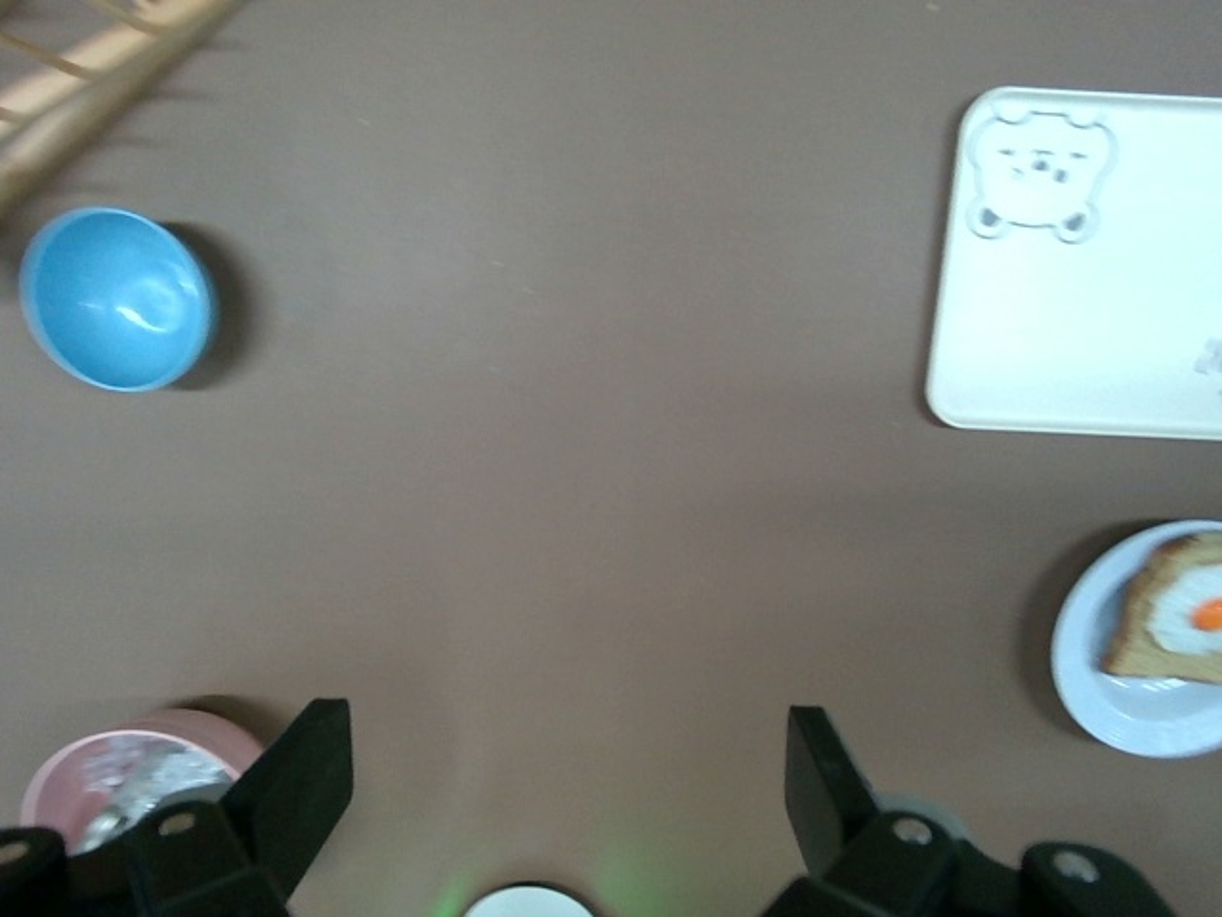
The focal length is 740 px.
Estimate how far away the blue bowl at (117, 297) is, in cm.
59.1
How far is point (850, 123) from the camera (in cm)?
58.2
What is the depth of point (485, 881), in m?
0.72
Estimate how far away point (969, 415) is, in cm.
62.7
